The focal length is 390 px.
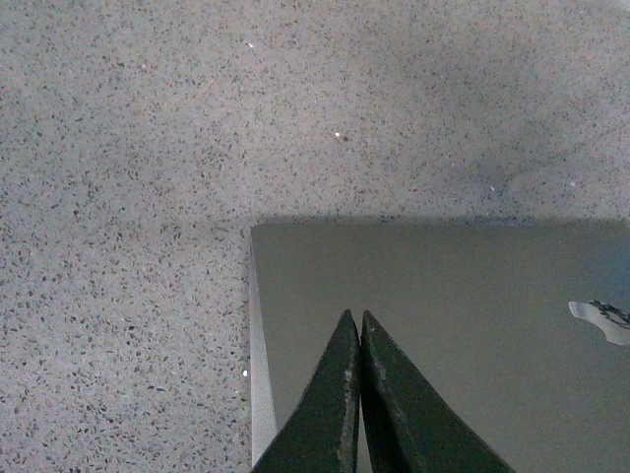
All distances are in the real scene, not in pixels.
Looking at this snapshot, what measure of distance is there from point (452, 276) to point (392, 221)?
0.051m

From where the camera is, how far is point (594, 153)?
31.2 centimetres

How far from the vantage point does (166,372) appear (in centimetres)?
20.1

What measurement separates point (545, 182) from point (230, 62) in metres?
0.242

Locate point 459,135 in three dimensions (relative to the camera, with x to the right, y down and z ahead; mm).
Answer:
(104, -77, 281)

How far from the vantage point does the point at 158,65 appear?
0.775ft

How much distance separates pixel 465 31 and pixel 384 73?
0.287 feet

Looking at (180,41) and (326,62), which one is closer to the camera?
(180,41)

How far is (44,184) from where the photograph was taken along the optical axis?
20.6 cm

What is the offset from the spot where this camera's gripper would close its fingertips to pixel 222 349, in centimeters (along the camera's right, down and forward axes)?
(-5.8, 3.6, 10.8)

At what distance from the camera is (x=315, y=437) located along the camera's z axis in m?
0.061

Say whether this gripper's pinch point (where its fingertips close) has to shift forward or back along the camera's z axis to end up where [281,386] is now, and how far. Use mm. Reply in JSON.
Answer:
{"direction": "forward", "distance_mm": 104}

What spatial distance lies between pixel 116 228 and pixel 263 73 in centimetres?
13.2

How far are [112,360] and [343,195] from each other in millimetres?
157

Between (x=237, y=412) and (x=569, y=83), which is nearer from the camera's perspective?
(x=237, y=412)

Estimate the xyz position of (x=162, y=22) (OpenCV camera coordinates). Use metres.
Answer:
(-0.095, -0.137, 0.243)

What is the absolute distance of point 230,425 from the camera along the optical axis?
0.203 meters

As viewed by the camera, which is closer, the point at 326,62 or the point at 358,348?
the point at 358,348

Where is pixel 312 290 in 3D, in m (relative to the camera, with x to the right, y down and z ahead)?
(-0.001, 0.027, 0.220)

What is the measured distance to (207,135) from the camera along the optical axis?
234mm

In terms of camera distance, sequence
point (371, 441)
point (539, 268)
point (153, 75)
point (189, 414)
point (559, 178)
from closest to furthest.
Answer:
point (371, 441), point (189, 414), point (153, 75), point (539, 268), point (559, 178)

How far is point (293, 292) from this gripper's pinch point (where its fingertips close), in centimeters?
11.8

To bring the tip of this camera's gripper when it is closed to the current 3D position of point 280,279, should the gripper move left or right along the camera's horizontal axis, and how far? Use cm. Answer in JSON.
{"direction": "left", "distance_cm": 2.8}

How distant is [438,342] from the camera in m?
0.228

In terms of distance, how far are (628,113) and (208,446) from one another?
0.408m

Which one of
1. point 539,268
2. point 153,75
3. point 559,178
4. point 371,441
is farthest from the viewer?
point 559,178

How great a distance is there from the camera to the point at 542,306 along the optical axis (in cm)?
25.4
